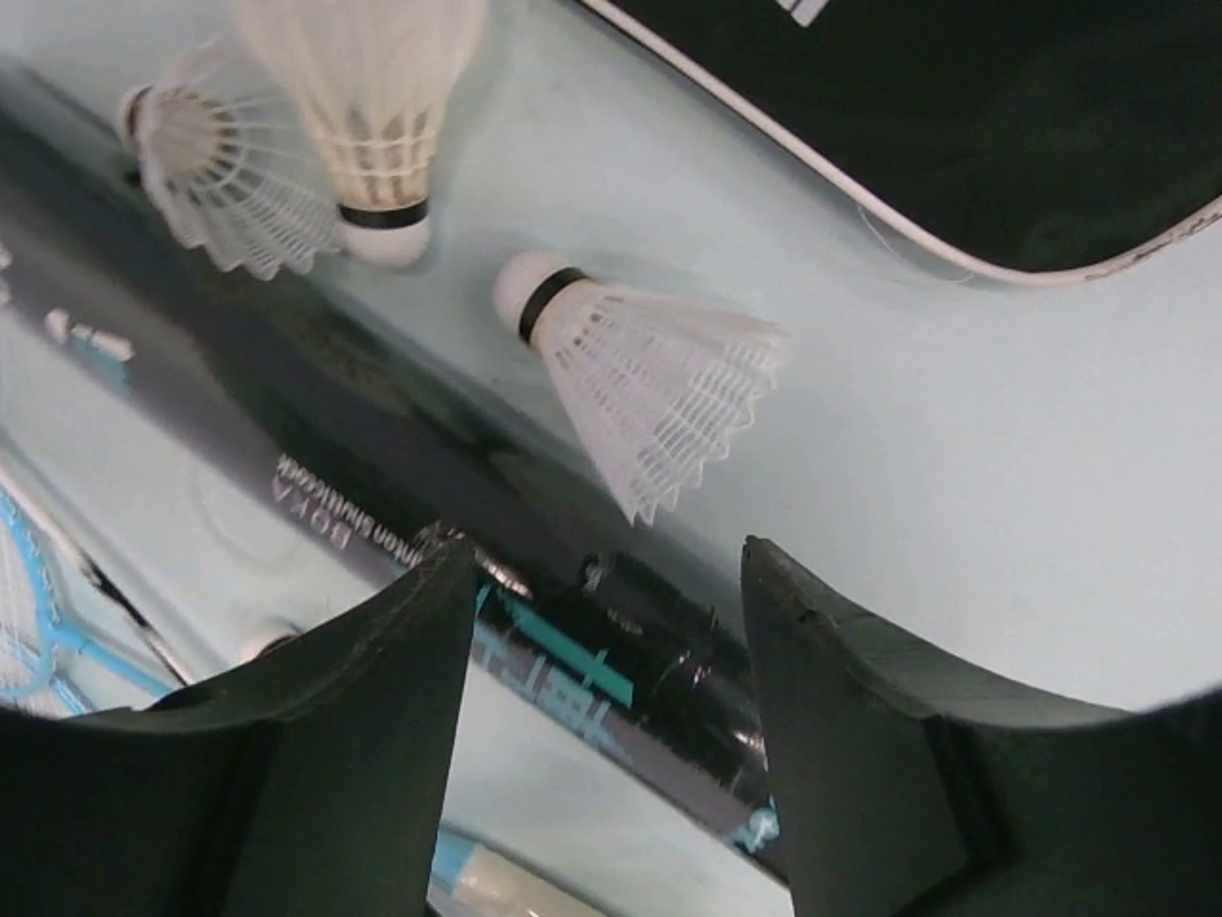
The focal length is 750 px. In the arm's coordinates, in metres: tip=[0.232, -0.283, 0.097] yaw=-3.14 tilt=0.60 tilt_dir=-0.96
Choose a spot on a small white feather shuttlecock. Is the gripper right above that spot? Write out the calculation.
Small white feather shuttlecock: at (231, 163)
Where the gripper would land: (714, 419)
Offset right in the image ≈ -0.159 m
Offset up in the image ≈ 0.072 m
Image right, in the arm's axes = (cos(yaw), sin(yaw)) = (cos(-3.14), sin(-3.14)) = (-1.000, -0.002)
Image up, in the arm's axes = (-sin(yaw), cos(yaw)) = (0.002, -1.000)
Move = offset right * image right + offset up * image up = -0.159 * (-1.000, -0.002) + 0.072 * (0.002, -1.000) = (0.159, -0.072) m
New position = tip + move = (0.232, -0.283) + (0.159, -0.072) = (0.391, -0.355) m
Distance to move = sqrt(0.159^2 + (-0.072)^2) = 0.175 m
Lined up (within 0.02 m)? 0.175 >= 0.02, so no
